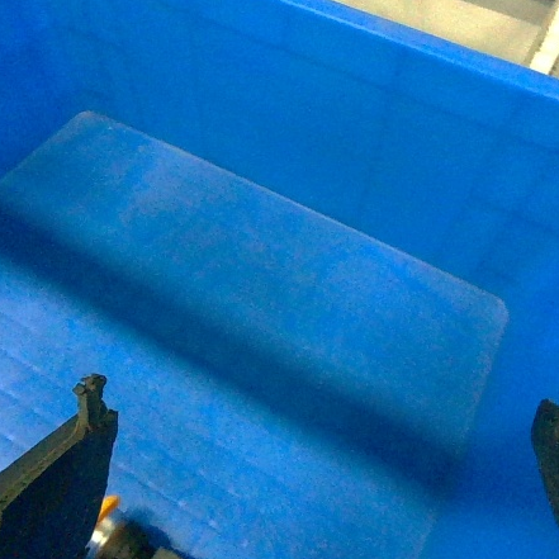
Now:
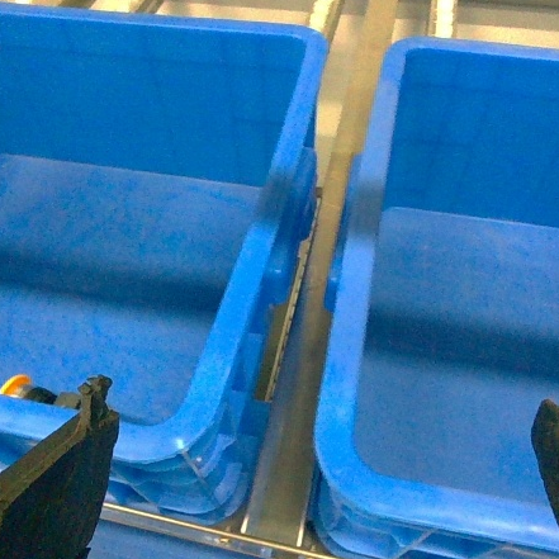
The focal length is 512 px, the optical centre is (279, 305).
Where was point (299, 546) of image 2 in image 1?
out of view
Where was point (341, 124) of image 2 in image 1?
out of view
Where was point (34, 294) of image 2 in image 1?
[143, 344]
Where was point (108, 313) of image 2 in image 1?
[230, 404]
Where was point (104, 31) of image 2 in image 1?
[345, 36]
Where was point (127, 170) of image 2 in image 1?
[289, 199]
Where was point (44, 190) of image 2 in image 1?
[182, 198]
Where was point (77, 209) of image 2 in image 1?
[218, 237]
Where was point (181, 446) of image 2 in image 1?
out of view
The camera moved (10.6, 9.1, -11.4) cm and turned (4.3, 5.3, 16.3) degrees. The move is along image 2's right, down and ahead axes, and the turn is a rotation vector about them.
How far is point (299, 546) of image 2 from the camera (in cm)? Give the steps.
Match in image 1: out of view, so can't triangulate
Estimated depth ≈ 31.3 cm
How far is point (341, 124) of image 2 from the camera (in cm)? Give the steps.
Match in image 1: out of view, so can't triangulate
Estimated depth ≈ 52.5 cm
